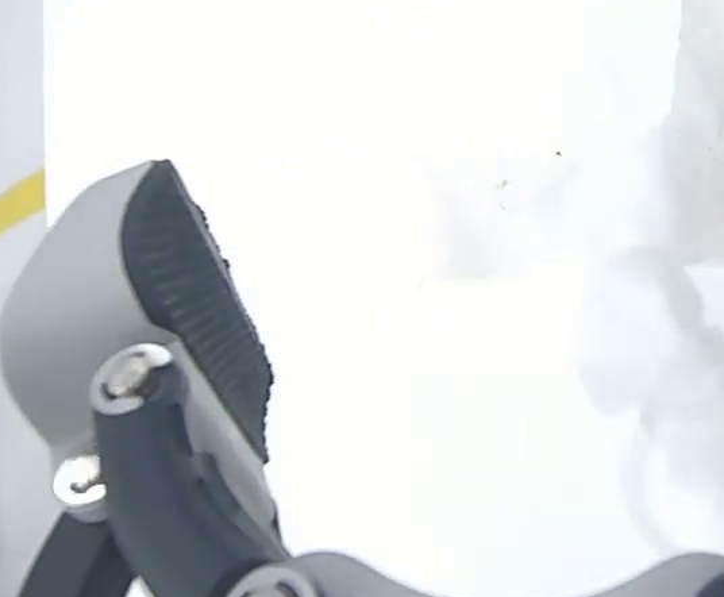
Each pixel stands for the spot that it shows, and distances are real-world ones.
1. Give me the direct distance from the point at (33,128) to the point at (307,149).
65.2in
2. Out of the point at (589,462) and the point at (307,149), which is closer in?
the point at (589,462)
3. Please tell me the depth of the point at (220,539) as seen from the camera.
3.1in
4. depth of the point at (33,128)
68.2in
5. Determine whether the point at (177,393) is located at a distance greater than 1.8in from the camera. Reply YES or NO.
YES
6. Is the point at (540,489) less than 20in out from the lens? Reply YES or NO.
YES
